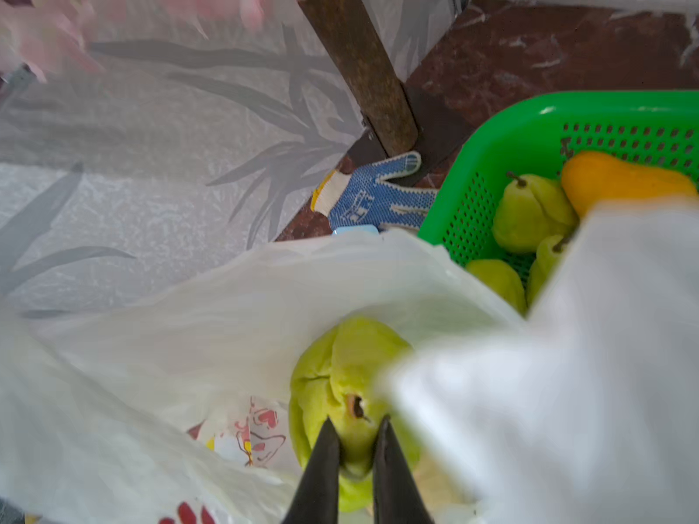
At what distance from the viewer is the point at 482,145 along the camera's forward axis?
0.858 ft

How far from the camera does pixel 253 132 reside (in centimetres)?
47.0

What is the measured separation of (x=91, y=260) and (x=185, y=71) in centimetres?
29.6

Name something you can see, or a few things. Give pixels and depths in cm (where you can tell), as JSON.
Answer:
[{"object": "blue-dotted work glove", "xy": [371, 200], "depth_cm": 42.4}, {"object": "green mesh plastic basket", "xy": [625, 118]}]

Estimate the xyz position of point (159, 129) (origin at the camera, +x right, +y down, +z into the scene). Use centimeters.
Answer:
(-25.7, -16.8, 40.5)

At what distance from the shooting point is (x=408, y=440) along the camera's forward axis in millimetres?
100

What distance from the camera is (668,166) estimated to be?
21.1 cm

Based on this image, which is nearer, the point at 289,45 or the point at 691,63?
the point at 691,63

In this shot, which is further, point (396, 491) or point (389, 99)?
point (389, 99)

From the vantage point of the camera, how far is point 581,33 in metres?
0.35

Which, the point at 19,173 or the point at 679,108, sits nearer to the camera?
the point at 679,108

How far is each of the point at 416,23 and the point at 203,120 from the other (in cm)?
38.8

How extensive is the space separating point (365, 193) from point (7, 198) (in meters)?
0.45

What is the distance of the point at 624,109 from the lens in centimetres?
21.0

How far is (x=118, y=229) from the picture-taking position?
44.7 centimetres

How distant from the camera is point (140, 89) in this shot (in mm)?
374

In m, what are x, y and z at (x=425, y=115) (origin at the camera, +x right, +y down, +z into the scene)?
(0.113, -0.200, 0.432)

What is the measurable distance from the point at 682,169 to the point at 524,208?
0.338ft
